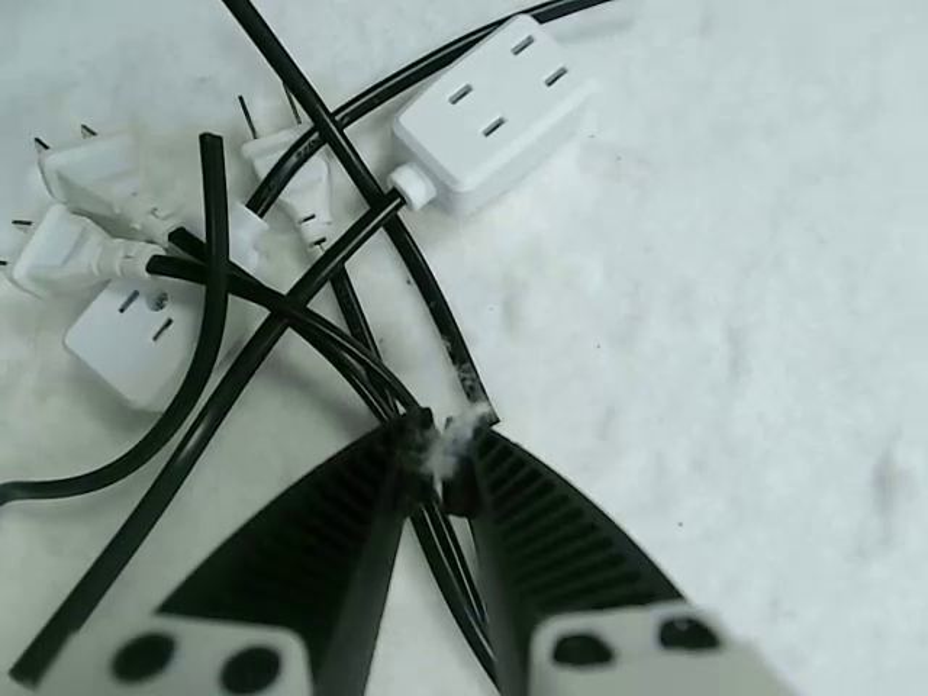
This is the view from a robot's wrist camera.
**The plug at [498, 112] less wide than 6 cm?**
yes

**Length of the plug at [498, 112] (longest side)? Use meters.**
0.053 m

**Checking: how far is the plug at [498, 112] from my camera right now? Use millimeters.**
164 mm

